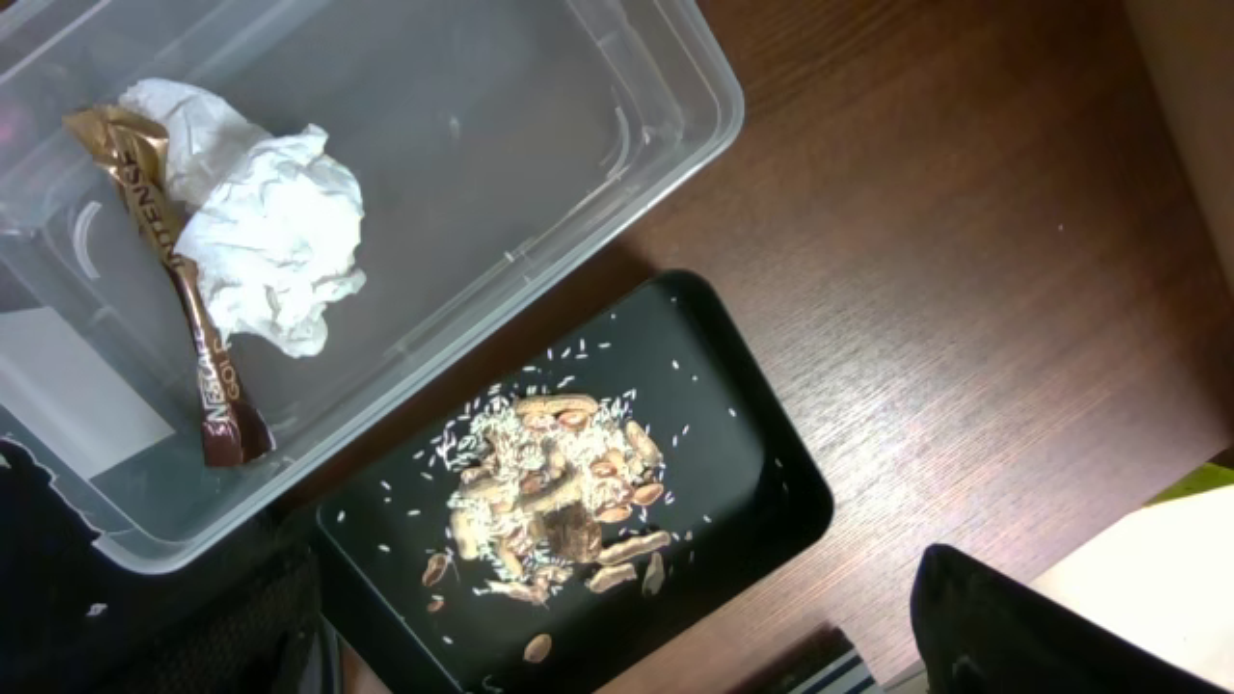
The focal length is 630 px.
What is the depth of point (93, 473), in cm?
25.8
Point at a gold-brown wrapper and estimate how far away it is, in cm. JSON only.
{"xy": [122, 137], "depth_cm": 27.1}
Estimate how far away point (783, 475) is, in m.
0.401
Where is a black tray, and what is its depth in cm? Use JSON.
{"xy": [743, 480], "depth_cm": 39.8}
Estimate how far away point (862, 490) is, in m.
0.417
